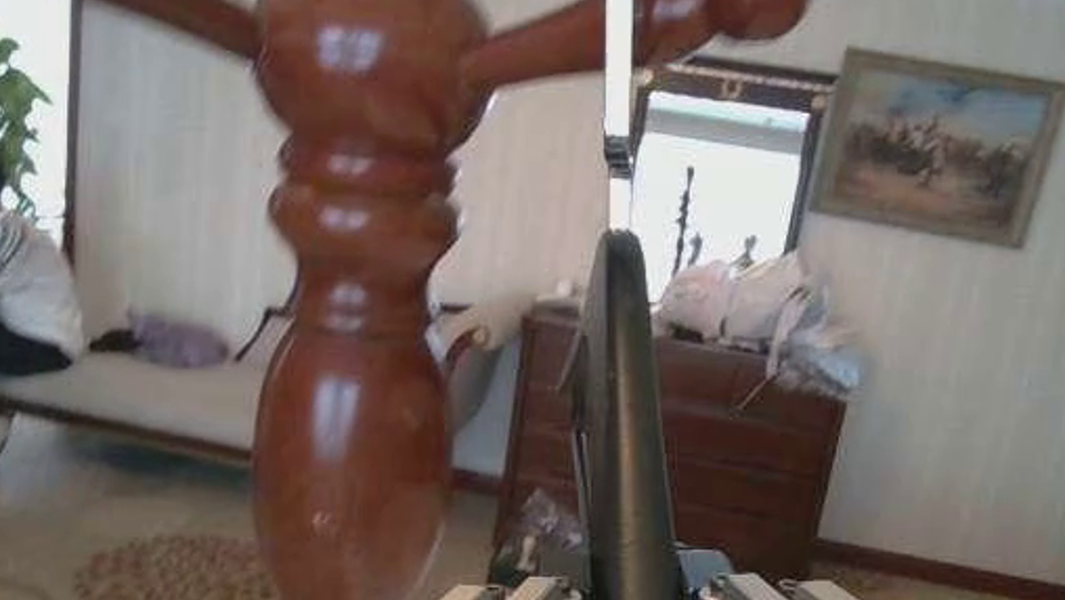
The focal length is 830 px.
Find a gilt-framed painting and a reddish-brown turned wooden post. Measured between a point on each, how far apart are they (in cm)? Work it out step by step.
Gilt-framed painting: pixel (936, 147), depth ~ 309.5 cm
Reddish-brown turned wooden post: pixel (380, 66), depth ~ 27.2 cm
Difference in the image plane ~ 159.0 cm
Depth difference = 309.5 - 27.2 = 282.3 cm
Distance = sqrt(difference in the image plane**2 + depth difference**2) = sqrt(159.0**2 + 282.3**2) = 324.0 cm
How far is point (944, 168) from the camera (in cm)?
310.6
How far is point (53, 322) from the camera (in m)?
2.96
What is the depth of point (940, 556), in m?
3.39
